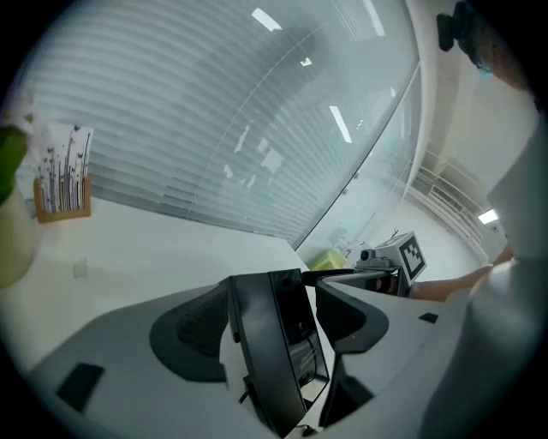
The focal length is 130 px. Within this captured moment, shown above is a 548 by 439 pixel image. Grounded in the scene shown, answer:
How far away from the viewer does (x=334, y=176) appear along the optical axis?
1.583 ft

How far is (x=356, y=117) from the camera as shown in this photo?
348 millimetres

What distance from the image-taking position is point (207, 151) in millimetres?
236

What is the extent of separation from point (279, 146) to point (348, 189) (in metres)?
0.433

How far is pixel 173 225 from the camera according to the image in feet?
0.782

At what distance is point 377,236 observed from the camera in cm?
193.8

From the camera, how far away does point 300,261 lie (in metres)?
0.449

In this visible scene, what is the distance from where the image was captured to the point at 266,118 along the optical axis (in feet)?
0.827

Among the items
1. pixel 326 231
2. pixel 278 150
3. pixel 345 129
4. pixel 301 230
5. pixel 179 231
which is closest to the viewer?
pixel 179 231

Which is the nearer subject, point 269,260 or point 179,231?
point 179,231

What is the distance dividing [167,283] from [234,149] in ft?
0.949

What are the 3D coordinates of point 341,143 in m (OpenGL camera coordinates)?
(0.243, 0.280, -0.396)

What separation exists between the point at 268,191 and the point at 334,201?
0.351m

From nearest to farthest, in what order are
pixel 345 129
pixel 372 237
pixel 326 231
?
pixel 345 129 < pixel 326 231 < pixel 372 237

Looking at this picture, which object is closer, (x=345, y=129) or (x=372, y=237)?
(x=345, y=129)

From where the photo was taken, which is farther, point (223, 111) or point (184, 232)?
point (184, 232)

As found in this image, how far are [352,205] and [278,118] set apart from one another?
0.664m

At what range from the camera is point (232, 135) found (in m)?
0.243

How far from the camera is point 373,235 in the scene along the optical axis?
195.0 cm

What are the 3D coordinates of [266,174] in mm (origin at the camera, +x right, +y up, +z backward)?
(-20, 128, -345)

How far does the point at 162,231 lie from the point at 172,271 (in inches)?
3.45

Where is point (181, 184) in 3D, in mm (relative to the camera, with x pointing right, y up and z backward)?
(-204, 80, -247)

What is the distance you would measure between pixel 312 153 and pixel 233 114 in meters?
0.257
